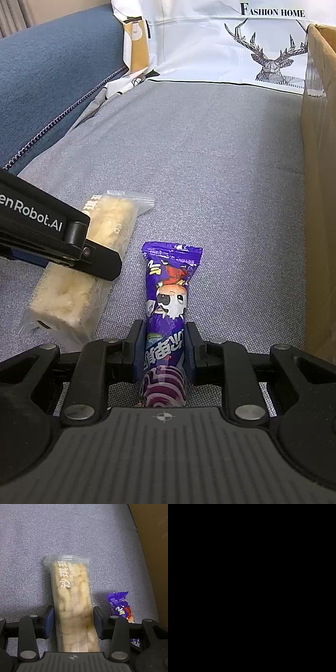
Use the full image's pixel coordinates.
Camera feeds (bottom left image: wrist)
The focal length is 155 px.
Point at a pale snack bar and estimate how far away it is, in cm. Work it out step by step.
Location: (73, 600)
Endpoints: (54, 606), (92, 601)
Size in the image = sqrt((92 - 54)^2 + (606 - 601)^2) = 38 px
Physical size: about 3.8 cm
Depth = focal length * physical size / size in the image = 155 * 3.8 / 38 = 15.5 cm
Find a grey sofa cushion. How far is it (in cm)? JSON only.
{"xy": [29, 520], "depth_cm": 21.2}
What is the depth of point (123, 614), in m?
0.16
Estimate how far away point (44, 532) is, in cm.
21.3
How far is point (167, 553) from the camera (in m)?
0.21
